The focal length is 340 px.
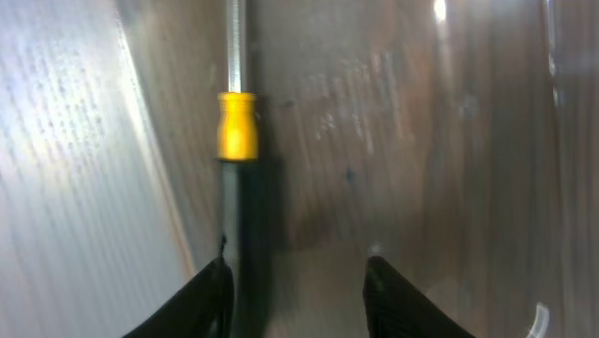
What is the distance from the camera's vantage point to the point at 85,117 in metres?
0.130

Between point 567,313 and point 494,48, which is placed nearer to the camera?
point 494,48

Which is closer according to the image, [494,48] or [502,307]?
[494,48]

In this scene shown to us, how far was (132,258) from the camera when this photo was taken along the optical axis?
0.472 feet

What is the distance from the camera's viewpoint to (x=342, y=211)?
0.144 m

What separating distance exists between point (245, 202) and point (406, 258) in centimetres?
7.6

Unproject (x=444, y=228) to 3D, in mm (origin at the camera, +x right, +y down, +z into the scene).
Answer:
(64, 27, 151)

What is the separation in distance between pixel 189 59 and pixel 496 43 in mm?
123

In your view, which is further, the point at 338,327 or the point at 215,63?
the point at 338,327

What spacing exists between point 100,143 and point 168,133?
0.089 ft

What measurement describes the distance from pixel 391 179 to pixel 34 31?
0.150 meters

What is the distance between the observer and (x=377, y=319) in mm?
84

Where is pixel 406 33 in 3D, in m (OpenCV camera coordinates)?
(0.042, -0.053, 0.132)

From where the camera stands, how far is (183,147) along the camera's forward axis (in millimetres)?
135

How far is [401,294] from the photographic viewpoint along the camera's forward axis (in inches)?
2.78

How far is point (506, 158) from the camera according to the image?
0.146 metres

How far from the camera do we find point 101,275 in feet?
0.475

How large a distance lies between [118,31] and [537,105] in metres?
0.171

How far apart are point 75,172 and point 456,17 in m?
0.164

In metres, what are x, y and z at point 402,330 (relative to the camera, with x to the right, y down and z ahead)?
(0.020, 0.031, 0.066)

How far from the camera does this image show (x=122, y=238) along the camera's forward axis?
0.142 m
